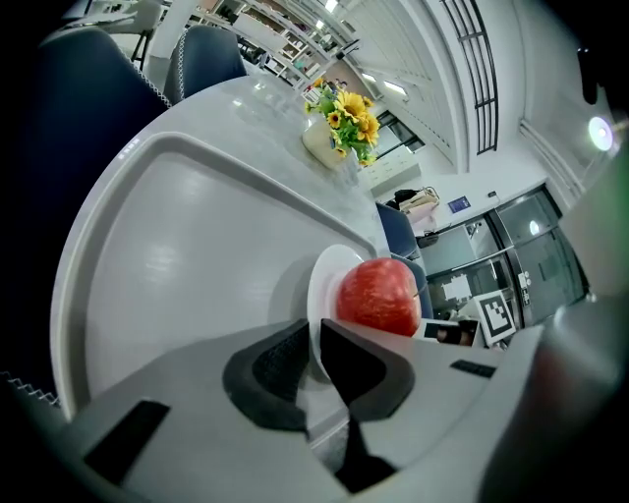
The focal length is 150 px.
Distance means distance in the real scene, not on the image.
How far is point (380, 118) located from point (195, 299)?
646.6 cm

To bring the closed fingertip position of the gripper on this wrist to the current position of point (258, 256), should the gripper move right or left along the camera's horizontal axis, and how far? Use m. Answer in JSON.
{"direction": "left", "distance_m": 0.058}

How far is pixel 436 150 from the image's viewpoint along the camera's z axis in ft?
9.171

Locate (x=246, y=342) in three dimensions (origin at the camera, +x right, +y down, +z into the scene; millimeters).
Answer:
(-51, 70, 95)

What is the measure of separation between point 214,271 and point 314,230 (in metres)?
0.138

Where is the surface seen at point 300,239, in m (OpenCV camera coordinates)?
(-0.017, -0.012, 0.179)

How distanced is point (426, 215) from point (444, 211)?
0.449 meters

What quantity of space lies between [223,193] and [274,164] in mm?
127

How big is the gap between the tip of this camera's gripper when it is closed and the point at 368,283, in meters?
0.045

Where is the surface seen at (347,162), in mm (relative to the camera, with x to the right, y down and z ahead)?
(141, -364, 565)

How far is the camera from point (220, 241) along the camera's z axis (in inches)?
4.28

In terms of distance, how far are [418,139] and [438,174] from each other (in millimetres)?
1615

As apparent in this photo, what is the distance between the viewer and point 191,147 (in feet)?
0.309

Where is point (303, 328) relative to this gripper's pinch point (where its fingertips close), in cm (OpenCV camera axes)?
(-1.5, 0.0, -1.8)

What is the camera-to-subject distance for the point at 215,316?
87 millimetres

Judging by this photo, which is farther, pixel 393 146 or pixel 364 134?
pixel 393 146

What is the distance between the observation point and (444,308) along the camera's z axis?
2355mm

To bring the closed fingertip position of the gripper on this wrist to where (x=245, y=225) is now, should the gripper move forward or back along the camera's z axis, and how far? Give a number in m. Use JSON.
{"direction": "forward", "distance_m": 0.021}

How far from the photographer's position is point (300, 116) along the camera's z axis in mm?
391

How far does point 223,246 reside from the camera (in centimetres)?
11.0

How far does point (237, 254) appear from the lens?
0.116 meters

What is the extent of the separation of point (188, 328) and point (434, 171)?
4523 mm

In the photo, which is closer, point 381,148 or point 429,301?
point 429,301

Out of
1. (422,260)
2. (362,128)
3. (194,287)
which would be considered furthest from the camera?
(422,260)

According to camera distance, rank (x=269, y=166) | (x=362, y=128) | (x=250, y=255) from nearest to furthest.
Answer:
1. (x=250, y=255)
2. (x=269, y=166)
3. (x=362, y=128)

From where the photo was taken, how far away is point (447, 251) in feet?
8.406
